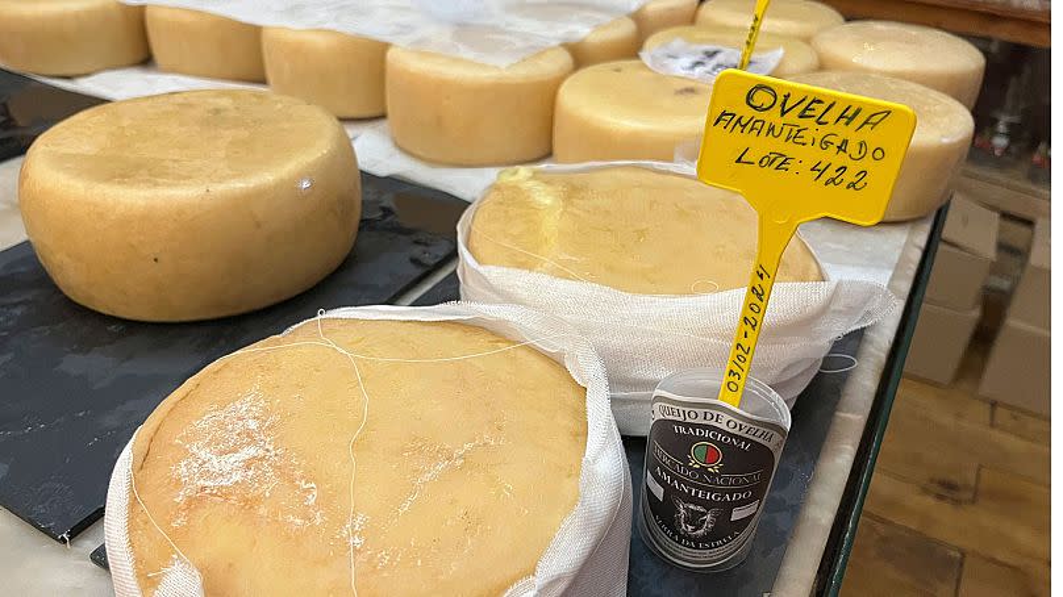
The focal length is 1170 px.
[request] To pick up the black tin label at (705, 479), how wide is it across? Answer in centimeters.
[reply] ~4.5 cm.
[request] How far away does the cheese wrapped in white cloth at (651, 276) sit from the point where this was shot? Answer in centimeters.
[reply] ~50.8 cm.
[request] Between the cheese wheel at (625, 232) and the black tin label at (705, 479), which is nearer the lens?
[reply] The black tin label.
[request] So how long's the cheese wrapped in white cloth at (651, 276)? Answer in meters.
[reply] ~0.188 m.
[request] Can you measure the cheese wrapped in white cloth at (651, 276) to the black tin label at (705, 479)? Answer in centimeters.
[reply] ~11.6 cm.
